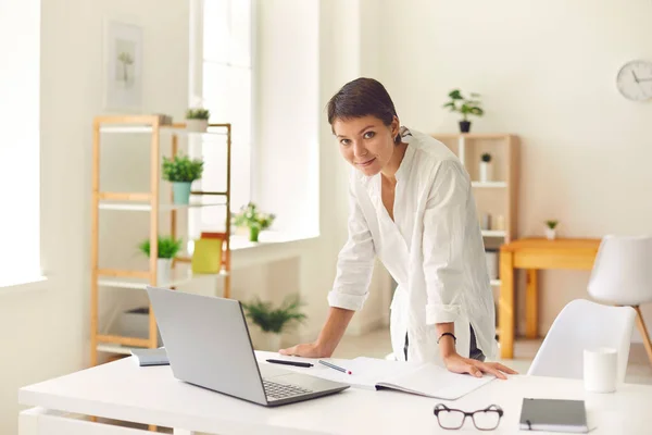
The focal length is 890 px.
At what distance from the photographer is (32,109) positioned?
3.77 meters

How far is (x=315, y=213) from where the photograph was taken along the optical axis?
6375 mm

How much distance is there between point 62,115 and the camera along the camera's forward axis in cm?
388

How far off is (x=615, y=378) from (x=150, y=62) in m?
3.16

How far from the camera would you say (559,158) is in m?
6.46

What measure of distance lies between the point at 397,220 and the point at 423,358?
390 mm

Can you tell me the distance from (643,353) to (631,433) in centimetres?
460

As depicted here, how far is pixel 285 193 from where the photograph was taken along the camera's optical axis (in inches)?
248

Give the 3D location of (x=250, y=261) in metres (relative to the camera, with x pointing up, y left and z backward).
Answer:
(-0.27, 0.46, -5.43)

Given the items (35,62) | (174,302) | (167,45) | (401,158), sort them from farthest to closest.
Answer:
(167,45)
(35,62)
(401,158)
(174,302)

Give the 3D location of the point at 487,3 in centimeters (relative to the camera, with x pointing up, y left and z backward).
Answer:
(160, -121, -666)

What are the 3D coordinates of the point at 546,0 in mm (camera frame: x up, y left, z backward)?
(1577, -1601, -6484)

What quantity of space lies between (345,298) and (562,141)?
438cm

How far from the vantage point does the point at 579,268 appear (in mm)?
5684

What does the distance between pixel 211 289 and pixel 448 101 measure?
2688 millimetres

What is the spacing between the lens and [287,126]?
20.8 ft

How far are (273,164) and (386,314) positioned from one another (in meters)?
1.60

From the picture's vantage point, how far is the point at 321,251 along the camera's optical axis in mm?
6445

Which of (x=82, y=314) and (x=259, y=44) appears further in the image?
(x=259, y=44)

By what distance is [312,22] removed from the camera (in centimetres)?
636

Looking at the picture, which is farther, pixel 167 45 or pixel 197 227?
pixel 197 227

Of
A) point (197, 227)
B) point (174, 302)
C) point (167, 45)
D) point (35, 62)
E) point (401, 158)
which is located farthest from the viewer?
point (197, 227)

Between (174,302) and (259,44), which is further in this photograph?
(259,44)
